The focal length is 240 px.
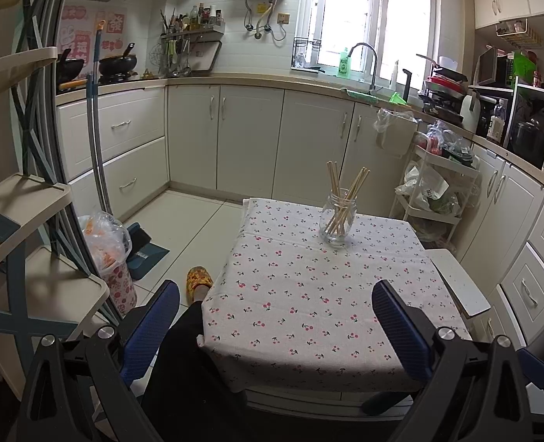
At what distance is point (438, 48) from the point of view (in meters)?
1.14

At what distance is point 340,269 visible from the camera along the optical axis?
51.3cm

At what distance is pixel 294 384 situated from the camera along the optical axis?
339 millimetres

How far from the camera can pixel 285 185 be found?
1435 millimetres

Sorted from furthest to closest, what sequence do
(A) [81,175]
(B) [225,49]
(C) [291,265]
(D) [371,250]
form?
1. (B) [225,49]
2. (A) [81,175]
3. (D) [371,250]
4. (C) [291,265]

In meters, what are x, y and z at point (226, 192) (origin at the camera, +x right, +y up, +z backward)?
(-0.300, 0.188, -1.557)

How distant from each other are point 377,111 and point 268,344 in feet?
3.93

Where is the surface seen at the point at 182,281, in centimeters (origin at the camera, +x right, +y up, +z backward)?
(-39.7, -26.8, -98.5)

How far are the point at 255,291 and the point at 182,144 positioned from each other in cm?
130.4

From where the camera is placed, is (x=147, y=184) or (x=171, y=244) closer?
(x=171, y=244)

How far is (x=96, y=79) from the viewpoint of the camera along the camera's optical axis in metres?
0.53

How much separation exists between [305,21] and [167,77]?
1.16 metres

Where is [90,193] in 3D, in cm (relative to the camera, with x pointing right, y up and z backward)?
(-87.3, 12.5, -90.0)

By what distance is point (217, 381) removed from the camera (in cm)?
32.7

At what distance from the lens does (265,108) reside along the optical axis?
1.22 metres

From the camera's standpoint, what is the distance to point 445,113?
98.2 centimetres

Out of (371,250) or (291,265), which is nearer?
(291,265)

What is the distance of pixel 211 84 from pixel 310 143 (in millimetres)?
675

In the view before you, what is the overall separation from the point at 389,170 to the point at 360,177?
806 millimetres

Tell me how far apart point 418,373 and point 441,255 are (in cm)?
107.4

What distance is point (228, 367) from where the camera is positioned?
0.33 m

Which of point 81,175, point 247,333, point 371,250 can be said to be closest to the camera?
point 247,333

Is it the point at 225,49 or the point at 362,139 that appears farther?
the point at 225,49
